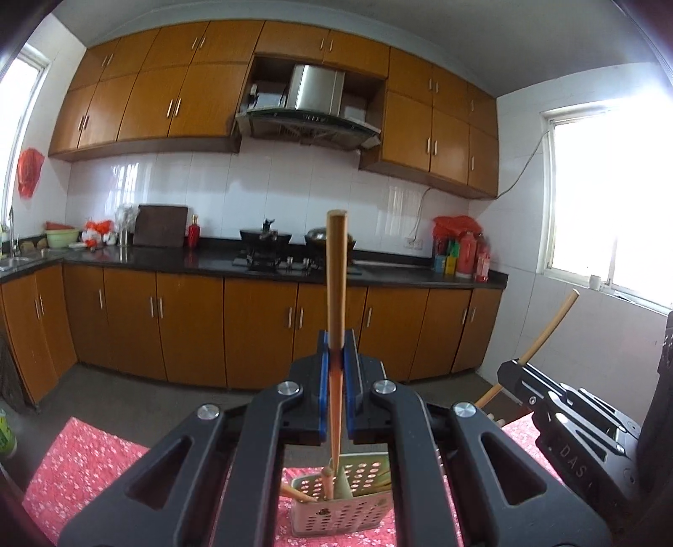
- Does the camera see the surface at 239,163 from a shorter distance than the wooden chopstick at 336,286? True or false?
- false
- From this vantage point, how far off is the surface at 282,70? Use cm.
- 135.6 centimetres
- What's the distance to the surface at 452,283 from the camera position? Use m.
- 1.569 metres
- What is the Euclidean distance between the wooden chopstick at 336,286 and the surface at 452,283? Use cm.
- 165.9 centimetres
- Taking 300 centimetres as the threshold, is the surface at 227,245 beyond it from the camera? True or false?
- false
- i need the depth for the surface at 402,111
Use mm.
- 1455 millimetres
